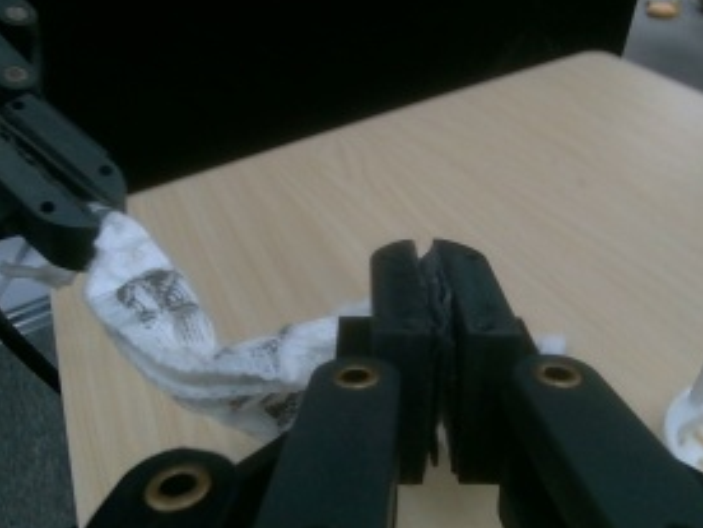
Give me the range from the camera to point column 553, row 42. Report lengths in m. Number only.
1.408
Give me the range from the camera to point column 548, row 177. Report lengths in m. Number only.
0.436
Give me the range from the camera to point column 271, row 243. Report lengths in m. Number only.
0.406
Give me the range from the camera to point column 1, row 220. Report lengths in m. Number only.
0.136
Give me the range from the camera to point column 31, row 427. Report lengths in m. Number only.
1.086
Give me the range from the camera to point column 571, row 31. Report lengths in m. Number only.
1.337
